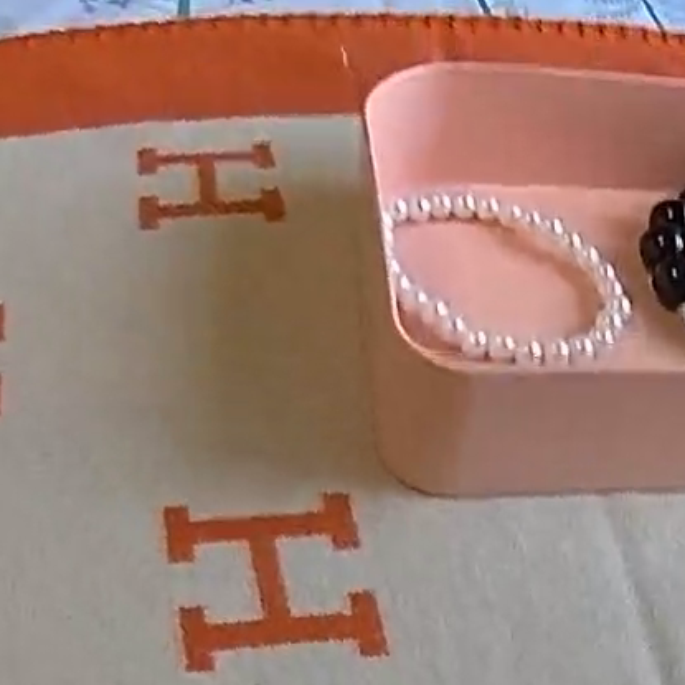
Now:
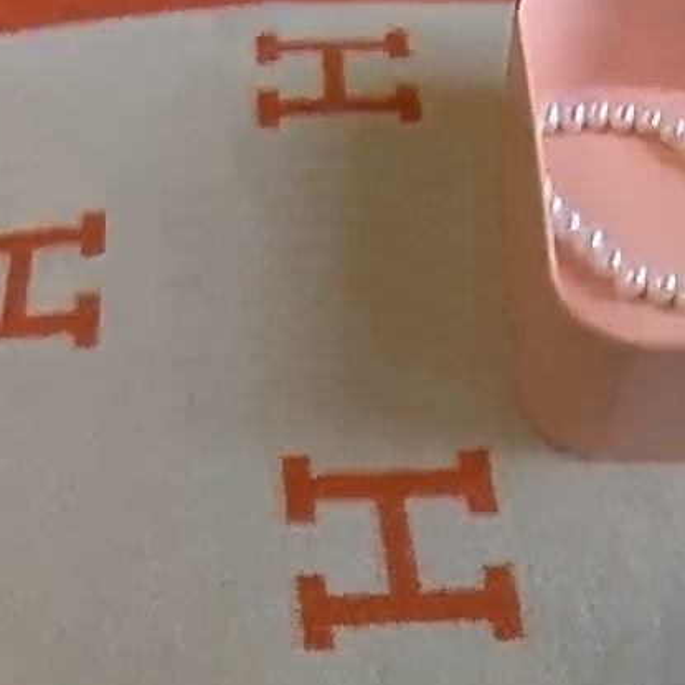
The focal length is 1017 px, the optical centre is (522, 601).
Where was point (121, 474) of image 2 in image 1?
[20, 526]
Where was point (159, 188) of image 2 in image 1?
[52, 282]
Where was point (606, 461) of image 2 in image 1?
[457, 498]
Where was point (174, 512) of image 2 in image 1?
[67, 557]
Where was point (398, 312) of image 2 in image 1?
[266, 381]
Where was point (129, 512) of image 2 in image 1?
[27, 558]
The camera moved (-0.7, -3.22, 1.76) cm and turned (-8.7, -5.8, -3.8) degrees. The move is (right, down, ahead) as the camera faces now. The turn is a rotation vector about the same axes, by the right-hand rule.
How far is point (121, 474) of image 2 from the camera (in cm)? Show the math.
In image 1: (20, 526)
Lens distortion: too large to triangulate
Depth ~ 21.3 cm
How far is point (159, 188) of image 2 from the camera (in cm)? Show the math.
In image 1: (52, 282)
Lens distortion: too large to triangulate
Depth ~ 24.2 cm
